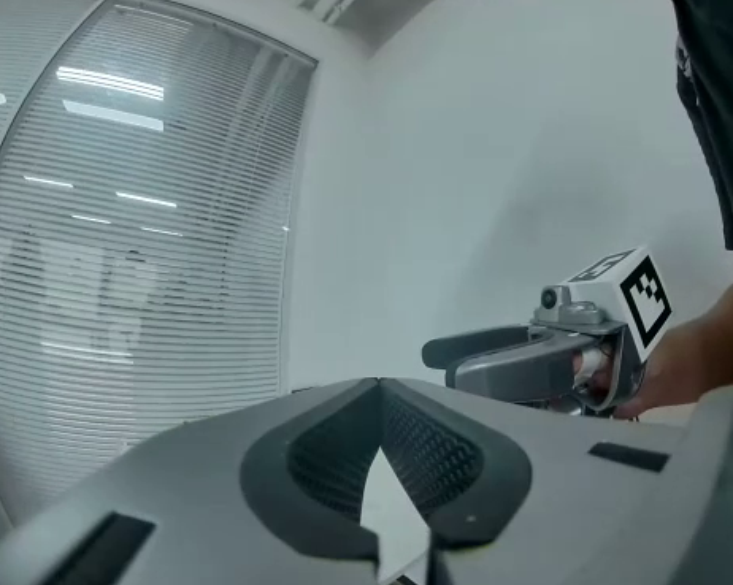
the spot at pixel <357, 248> distance to camera ... 994 millimetres
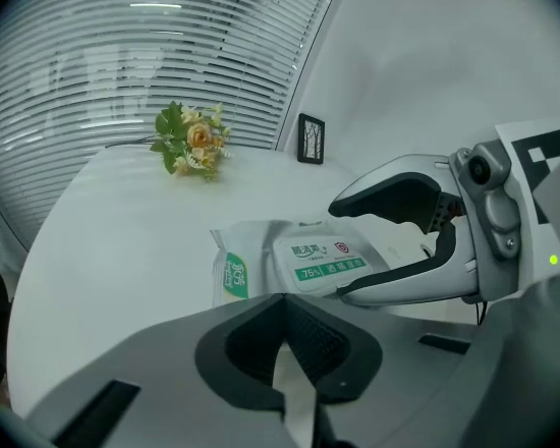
the spot at pixel <238, 146> distance to camera ... 451 millimetres
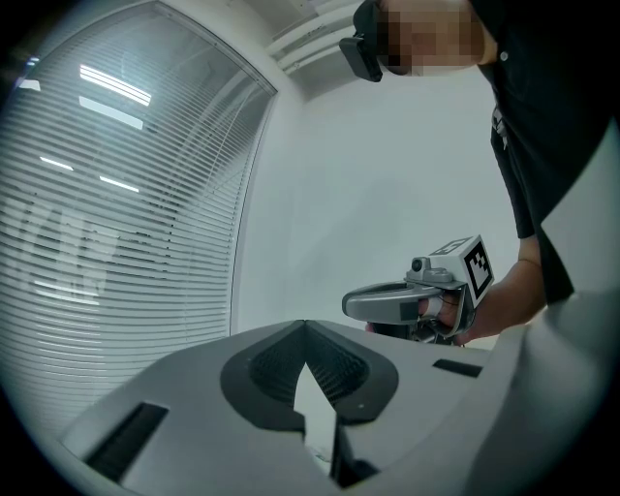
the spot at pixel <325, 209> distance to camera ... 723 millimetres
